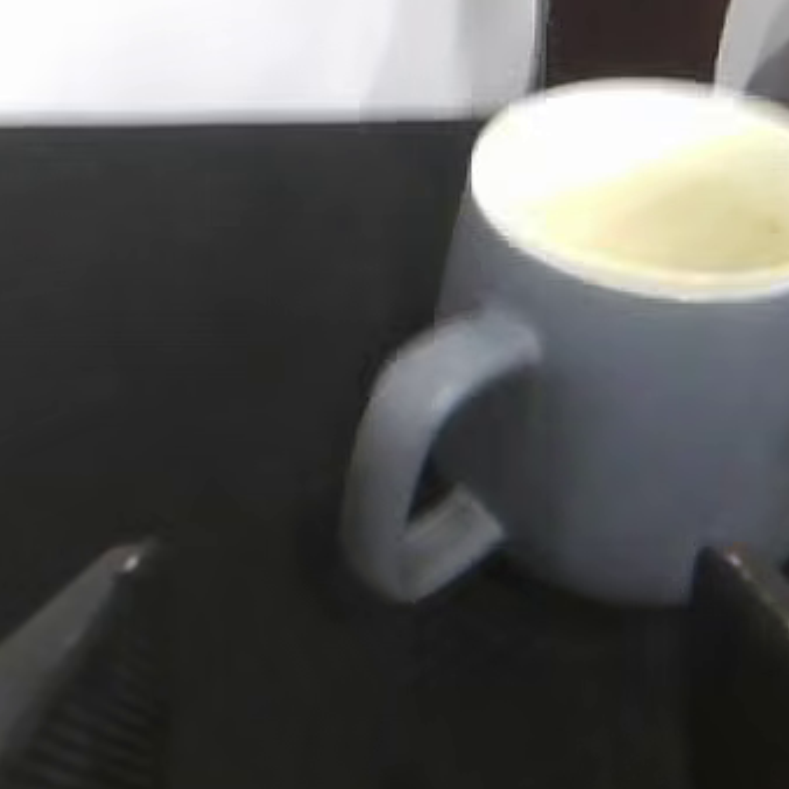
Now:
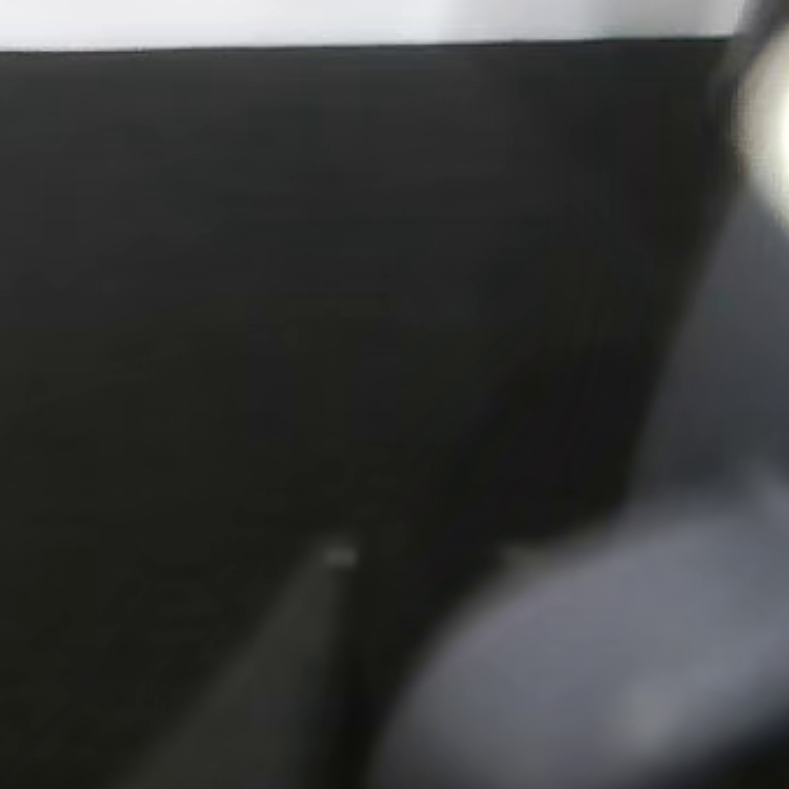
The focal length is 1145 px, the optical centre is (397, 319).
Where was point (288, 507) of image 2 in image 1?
[258, 360]
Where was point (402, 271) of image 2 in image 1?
[325, 250]
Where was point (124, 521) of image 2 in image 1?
[173, 366]
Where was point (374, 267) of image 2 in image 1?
[309, 247]
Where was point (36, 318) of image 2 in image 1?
[115, 274]
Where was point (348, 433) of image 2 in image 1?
[291, 327]
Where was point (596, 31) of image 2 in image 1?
[458, 111]
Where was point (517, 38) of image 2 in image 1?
[408, 115]
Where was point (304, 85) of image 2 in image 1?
[269, 145]
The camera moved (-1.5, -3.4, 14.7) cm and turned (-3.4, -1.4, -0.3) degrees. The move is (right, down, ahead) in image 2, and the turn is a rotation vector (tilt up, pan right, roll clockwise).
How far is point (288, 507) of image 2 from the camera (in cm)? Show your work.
Same point in image 1: (258, 360)
Lens distortion: small
Corrected for the turn = (258, 360) rotated by (3.4, 1.4, 0.3) degrees = (286, 291)
Shift in y = 291 - 507 = -216 px
Pixels from centre = 291 - 319 = -28 px
Depth = (focal length · move down - pixels from centre · move ahead) / shift = (1145 · (-3.4) - (-28) · 14.7) / (-216) = (-3893 - (-411.6)) / (-216) = -3481.4 / (-216) = 16.1 cm
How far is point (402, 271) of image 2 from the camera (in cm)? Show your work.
Same point in image 1: (325, 250)
Lens distortion: small
Corrected for the turn = (325, 250) rotated by (3.4, 1.4, 0.3) degrees = (353, 181)
Shift in y = 181 - 271 = -90 px
Pixels from centre = 181 - 319 = -138 px
Depth = (focal length · move down - pixels from centre · move ahead) / shift = (1145 · (-3.4) - (-138) · 14.7) / (-90) = (-3893 - (-2028.6)) / (-90) = -1864.4 / (-90) = 20.7 cm
